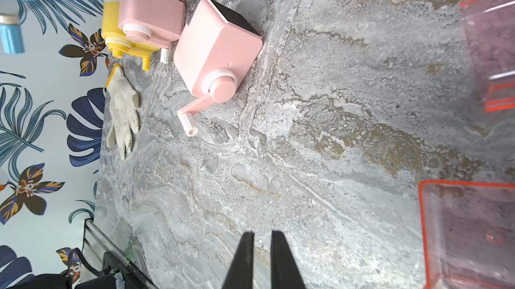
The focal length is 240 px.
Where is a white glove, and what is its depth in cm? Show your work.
Position in the image: (124, 104)
Endpoints: (122, 69), (123, 159)
Apparent span = sqrt((123 - 122)^2 + (159 - 69)^2) = 90 px
True span: about 19.2 cm
Depth = focal length * true span / apparent span = 240 * 19.2 / 90 = 51.2 cm
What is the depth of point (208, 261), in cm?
26.4
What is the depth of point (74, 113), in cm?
61.9
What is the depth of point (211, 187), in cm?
27.6
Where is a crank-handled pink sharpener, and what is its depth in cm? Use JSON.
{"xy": [219, 45], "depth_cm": 21.7}
